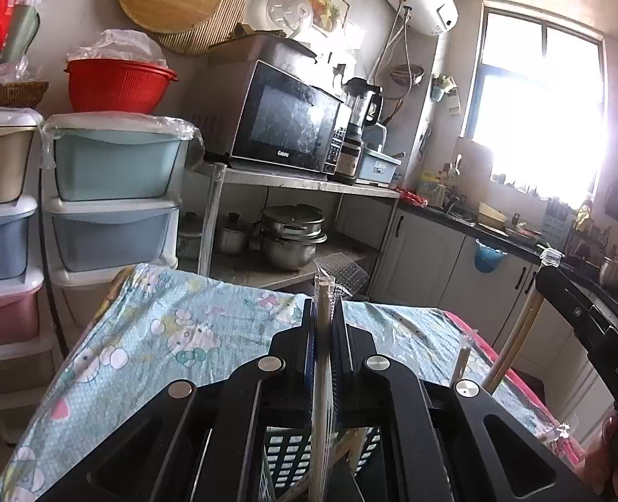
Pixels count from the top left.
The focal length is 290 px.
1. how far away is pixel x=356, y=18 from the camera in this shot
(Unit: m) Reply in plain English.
The distance between the lens and pixel x=356, y=18 is 1.210 meters.
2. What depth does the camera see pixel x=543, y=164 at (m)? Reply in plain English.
The range from the camera to pixel x=543, y=164 is 1.461 meters.
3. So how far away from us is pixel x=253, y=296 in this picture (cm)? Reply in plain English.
Pixel x=253, y=296 is at a depth of 55.9 centimeters.
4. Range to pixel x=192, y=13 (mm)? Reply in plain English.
In camera coordinates, pixel x=192, y=13 has a depth of 615 millimeters.
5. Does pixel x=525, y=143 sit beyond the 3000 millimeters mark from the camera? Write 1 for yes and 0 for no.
0
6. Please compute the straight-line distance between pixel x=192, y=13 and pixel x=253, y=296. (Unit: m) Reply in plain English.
A string stretched from pixel x=192, y=13 to pixel x=253, y=296 would measure 0.877 meters.
